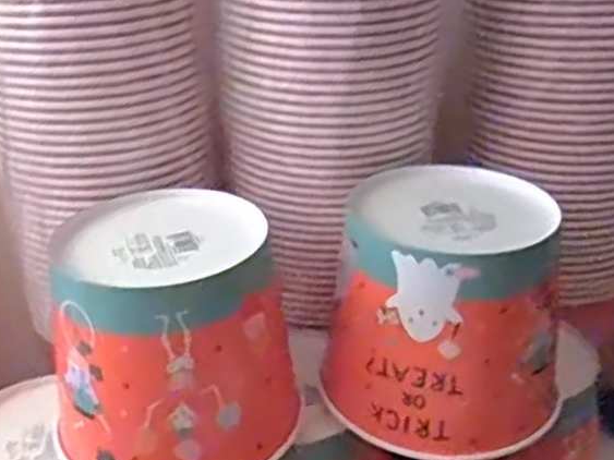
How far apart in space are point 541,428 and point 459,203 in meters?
0.163

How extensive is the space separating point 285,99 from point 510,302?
0.204 m

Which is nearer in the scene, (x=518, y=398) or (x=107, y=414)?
(x=107, y=414)

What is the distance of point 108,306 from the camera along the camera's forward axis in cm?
44.4

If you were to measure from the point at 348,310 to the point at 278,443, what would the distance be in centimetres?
9.4

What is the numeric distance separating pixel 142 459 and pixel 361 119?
0.265 metres

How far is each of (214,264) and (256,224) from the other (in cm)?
5.7

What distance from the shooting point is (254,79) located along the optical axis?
560 mm

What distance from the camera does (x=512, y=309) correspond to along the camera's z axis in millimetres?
478

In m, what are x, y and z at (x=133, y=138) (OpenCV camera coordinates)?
(-0.120, -0.063, 0.560)

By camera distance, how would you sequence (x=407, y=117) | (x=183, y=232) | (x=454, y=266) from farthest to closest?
1. (x=407, y=117)
2. (x=183, y=232)
3. (x=454, y=266)

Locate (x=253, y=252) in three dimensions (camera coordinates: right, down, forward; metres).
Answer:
(-0.031, 0.013, 0.471)

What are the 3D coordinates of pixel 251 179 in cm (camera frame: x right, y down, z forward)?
(-4.2, -3.8, 60.8)

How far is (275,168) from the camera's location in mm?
594

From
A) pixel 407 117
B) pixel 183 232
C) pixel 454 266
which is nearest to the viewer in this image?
pixel 454 266

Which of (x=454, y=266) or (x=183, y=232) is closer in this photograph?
(x=454, y=266)

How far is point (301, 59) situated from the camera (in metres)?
0.544

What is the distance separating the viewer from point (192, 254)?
1.597 ft

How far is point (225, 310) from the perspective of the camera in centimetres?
46.0

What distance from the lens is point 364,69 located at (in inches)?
21.52

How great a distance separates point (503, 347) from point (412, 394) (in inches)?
2.42

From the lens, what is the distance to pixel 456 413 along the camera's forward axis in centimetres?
50.1

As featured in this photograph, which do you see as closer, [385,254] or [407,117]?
[385,254]
